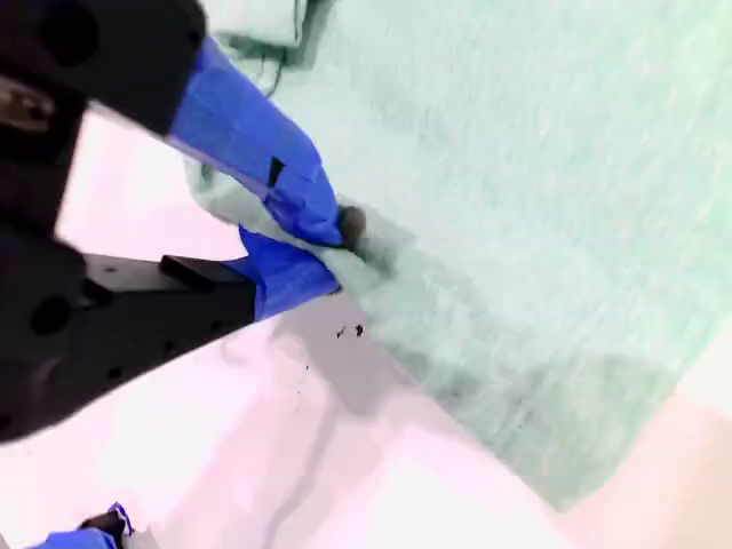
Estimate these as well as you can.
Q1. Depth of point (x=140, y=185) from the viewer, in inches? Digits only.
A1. 8.8

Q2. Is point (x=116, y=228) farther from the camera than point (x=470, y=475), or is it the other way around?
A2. point (x=116, y=228)

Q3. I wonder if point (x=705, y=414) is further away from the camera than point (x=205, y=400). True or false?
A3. false

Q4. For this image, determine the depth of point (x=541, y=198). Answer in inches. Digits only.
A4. 4.9

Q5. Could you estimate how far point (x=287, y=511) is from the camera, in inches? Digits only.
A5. 6.8

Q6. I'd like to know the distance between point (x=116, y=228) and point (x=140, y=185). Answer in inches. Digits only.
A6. 1.0

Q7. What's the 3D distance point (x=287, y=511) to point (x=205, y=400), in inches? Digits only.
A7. 2.2

